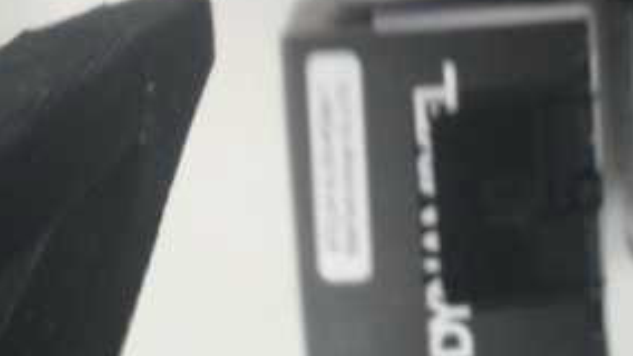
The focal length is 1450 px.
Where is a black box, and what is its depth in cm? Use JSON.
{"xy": [437, 121], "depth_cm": 22.1}
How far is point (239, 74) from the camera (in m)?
0.271
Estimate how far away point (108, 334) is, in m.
0.133
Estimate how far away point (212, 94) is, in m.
0.270
